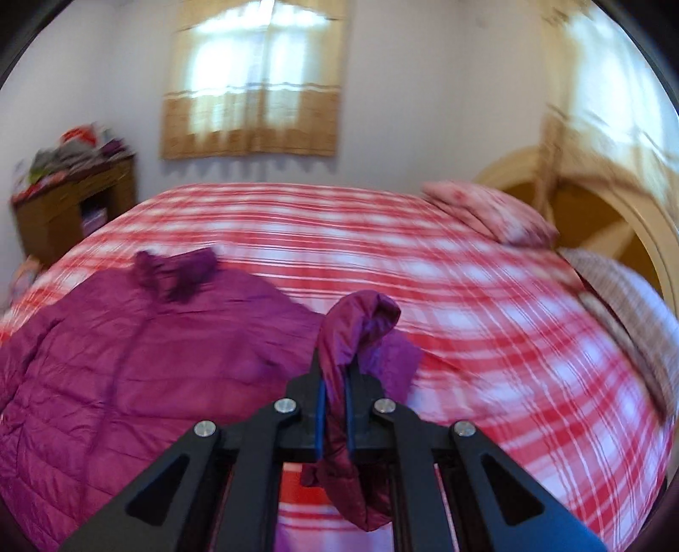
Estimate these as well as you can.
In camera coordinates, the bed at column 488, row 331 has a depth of 15 inches.
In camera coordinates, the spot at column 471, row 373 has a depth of 12 inches.
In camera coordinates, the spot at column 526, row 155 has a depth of 38 inches.
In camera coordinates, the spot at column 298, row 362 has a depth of 11 inches.
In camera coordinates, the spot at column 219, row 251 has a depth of 21 inches.
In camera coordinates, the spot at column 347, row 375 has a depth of 4 inches.
